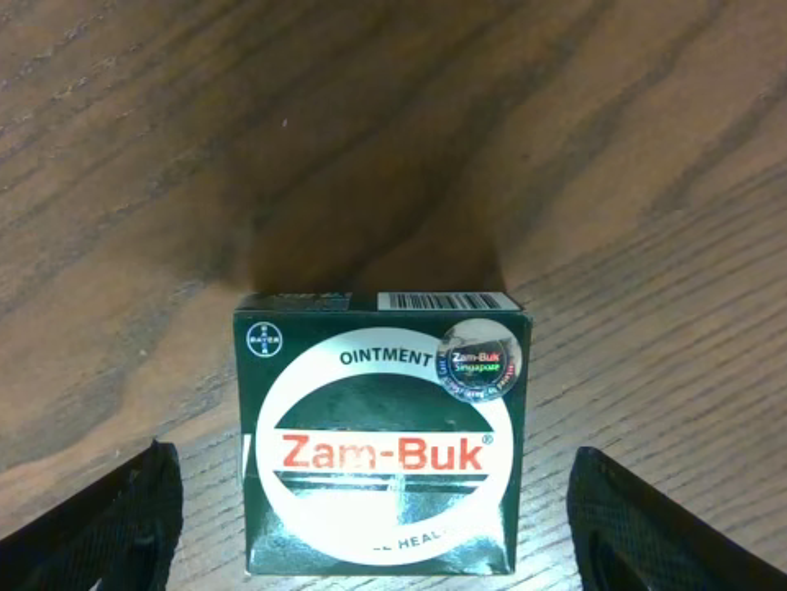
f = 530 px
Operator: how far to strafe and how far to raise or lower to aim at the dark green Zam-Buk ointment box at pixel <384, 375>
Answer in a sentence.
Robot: Jog 0.2 centimetres right and 1.0 centimetres up.
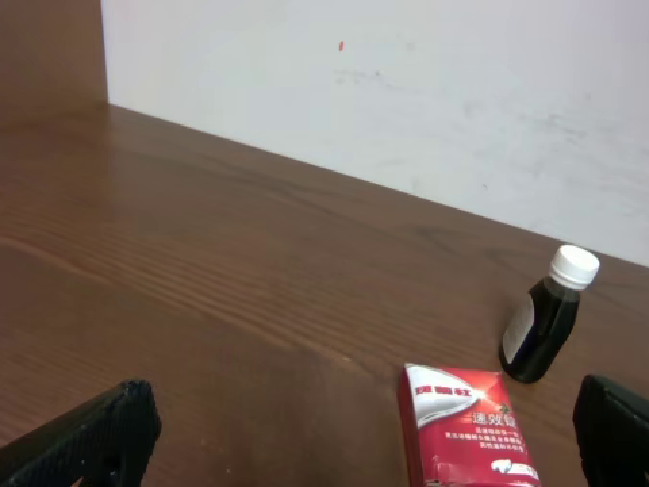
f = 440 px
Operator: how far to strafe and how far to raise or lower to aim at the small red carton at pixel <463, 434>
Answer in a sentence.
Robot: Jog 6.2 centimetres right and 13.8 centimetres down.
